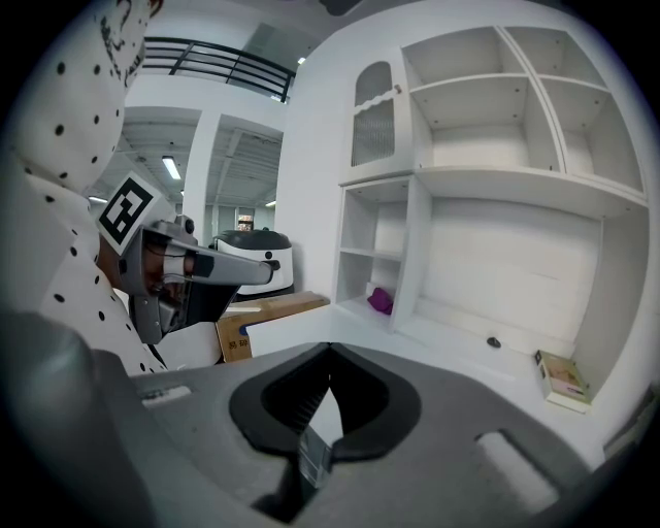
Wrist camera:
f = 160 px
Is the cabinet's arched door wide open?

No, the arched door is closed.

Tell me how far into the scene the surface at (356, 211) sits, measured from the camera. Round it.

63 cm

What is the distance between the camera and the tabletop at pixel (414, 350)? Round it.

38 cm

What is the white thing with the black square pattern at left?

It is a printed marker tag attached to a gripper.

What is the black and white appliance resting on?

The black and white appliance is on a cardboard box.

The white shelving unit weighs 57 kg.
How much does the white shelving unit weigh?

The white shelving unit weighs 57 kg.

